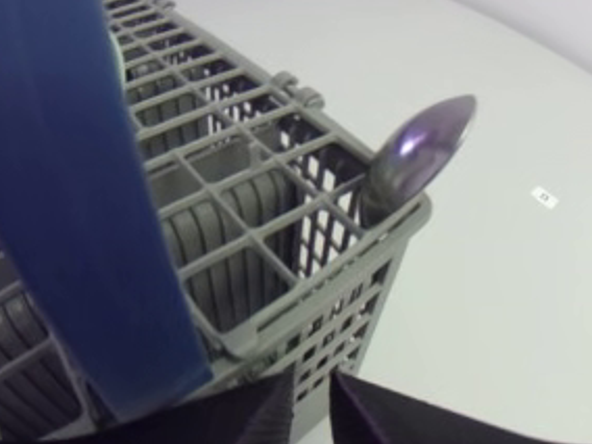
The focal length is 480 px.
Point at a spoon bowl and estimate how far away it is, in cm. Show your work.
Pixel: (424, 146)
Endpoints: (395, 132), (436, 173)
Size in pixels = √((436 - 395)² + (173 - 132)²) = 58 px
True size ≈ 1.7 cm
Depth = focal length · true size / size in pixels = 480 · 1.7 / 58 = 14.1 cm
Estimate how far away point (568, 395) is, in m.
0.21
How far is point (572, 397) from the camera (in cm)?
20.7
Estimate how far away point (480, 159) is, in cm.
31.6
